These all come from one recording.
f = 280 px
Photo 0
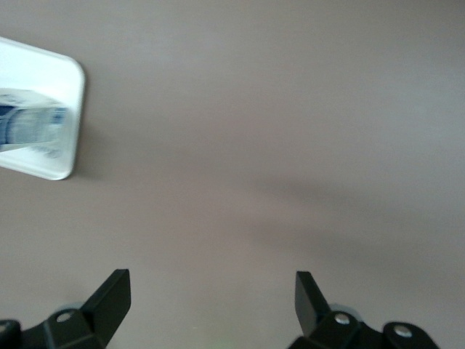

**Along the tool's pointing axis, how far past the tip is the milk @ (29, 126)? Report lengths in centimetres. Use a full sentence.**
The axial distance from the jaws to the milk @ (29, 126) is 28.1 centimetres.

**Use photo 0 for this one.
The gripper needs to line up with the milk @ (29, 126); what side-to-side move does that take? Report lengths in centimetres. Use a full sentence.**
The side offset from the fingertips to the milk @ (29, 126) works out to 30.2 centimetres to the left.

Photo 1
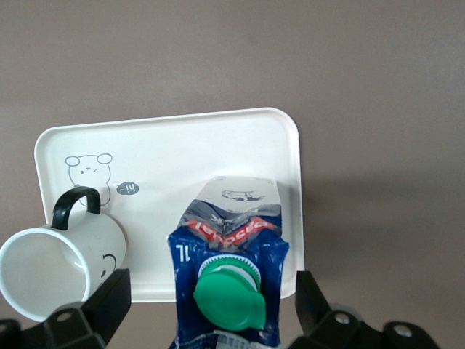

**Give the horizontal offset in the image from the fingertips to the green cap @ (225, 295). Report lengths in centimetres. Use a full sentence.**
With respect to the gripper tips, the lateral displacement of the green cap @ (225, 295) is 0.6 centimetres to the right.

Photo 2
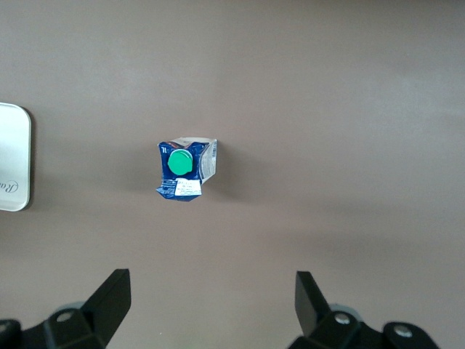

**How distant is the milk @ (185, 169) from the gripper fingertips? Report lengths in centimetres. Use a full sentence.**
The distance separating the milk @ (185, 169) from the fingertips is 21.9 centimetres.

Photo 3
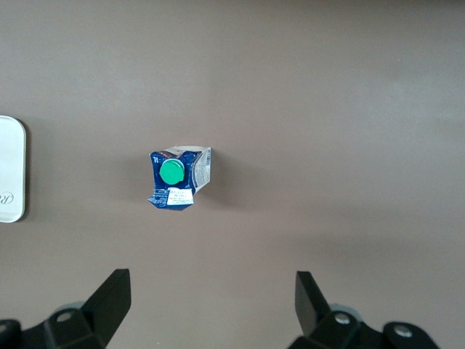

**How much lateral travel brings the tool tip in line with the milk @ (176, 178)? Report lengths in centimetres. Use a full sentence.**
Taken left-right from the claw, the milk @ (176, 178) is located 6.3 centimetres to the left.

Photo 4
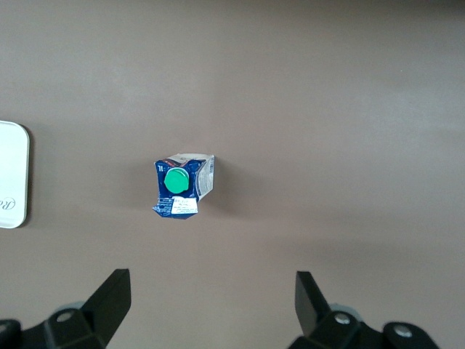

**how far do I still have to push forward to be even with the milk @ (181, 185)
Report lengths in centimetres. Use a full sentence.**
The remaining forward travel before the fingers are even with the milk @ (181, 185) is 20.6 centimetres.

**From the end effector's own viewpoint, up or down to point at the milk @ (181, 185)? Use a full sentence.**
For the jaws to point directly at the milk @ (181, 185), the camera frame direction is up.

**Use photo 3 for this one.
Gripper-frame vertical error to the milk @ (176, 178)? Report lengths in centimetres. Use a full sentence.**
The up/down move of the end effector in its own frame that lines it up with the milk @ (176, 178) is 3.2 centimetres up.

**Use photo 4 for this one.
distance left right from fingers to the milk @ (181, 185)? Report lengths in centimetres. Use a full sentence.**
Measured left/right from the fingertips, the milk @ (181, 185) sits 5.6 centimetres to the left.

